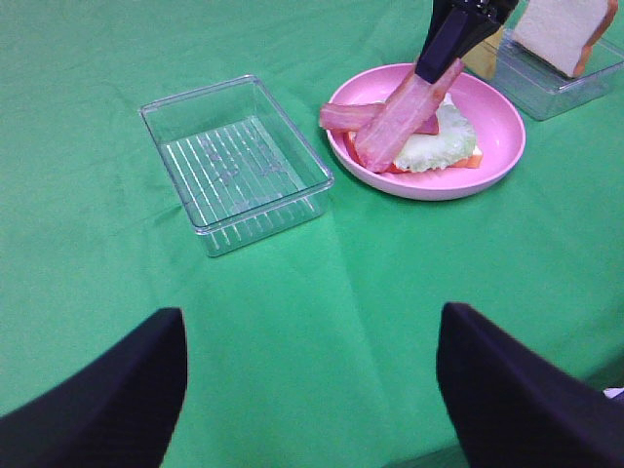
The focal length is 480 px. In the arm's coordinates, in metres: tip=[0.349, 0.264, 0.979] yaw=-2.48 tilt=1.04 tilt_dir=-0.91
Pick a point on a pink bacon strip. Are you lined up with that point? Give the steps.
Pink bacon strip: at (416, 97)
Going straight down, the gripper lands: below the image
Gap right in the image ≈ 0.107 m
Gap up in the image ≈ 0.326 m
Image right, in the arm's axes = (cos(yaw), sin(yaw)) = (cos(-2.48), sin(-2.48)) = (-0.789, -0.614)
Image up, in the arm's axes = (-sin(yaw), cos(yaw)) = (0.614, -0.789)
Move = gap right × image right + gap up × image up = 0.107 × (-0.789, -0.614) + 0.326 × (0.614, -0.789) = (0.116, -0.323) m
Goal = tip + move = (0.349, 0.264) + (0.116, -0.323) = (0.465, -0.059) m
Distance to move = √(0.116² + (-0.323)²) = 0.343 m
Lined up (within 0.02 m)? 0.343 ≥ 0.02, so no
